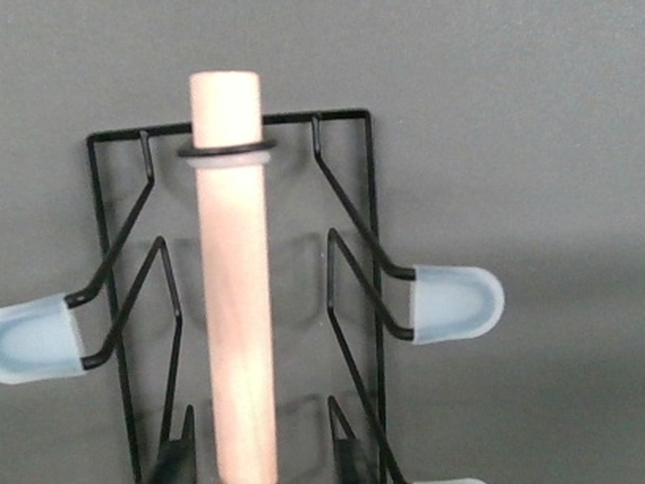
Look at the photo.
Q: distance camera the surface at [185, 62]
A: Approx. 11.2 inches
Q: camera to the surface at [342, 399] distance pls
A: Approx. 12.9 inches
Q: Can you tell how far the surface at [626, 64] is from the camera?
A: Approx. 12.5 inches
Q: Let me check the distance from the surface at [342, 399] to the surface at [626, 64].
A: Approx. 8.9 inches
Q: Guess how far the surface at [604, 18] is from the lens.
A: Approx. 12.2 inches
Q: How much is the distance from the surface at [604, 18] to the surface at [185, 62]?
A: Approx. 8.1 inches
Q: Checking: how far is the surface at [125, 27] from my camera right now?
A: Approx. 11.0 inches
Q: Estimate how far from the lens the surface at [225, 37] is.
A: Approx. 11.2 inches
